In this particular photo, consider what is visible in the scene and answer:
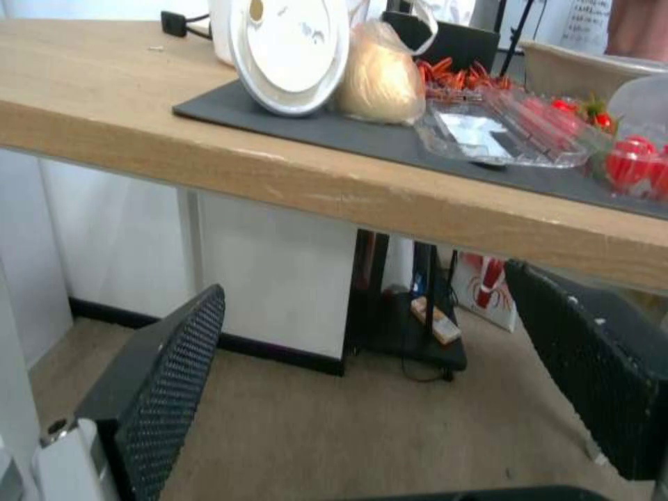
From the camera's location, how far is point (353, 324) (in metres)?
1.17

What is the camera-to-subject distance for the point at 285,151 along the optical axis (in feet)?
0.65

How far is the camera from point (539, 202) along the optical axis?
0.657 ft

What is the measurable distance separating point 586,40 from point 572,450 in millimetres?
2204

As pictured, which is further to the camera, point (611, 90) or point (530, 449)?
point (530, 449)

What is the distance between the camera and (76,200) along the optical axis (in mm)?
944

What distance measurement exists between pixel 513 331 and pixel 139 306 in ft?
4.63

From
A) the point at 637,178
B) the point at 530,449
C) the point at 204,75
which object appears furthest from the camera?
the point at 530,449

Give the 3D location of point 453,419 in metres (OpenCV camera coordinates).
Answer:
(0.356, 0.368, 1.044)

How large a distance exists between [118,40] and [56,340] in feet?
2.97

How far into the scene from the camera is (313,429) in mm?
943

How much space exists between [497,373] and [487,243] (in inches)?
46.75

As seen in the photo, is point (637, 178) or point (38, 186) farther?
point (38, 186)

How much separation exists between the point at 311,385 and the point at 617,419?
3.361 feet

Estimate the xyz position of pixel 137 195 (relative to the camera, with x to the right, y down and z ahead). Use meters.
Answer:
(-0.551, -0.134, 0.927)

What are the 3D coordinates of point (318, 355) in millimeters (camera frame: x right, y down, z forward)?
(-59, 230, 1080)

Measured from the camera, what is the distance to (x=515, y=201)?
0.644 feet

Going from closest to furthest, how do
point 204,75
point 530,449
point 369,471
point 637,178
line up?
point 637,178
point 204,75
point 369,471
point 530,449

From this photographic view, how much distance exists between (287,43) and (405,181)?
0.372 feet

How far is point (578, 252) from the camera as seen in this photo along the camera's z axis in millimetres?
186

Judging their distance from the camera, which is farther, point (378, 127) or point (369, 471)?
point (369, 471)

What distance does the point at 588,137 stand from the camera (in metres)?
0.22

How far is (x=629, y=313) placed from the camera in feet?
0.27
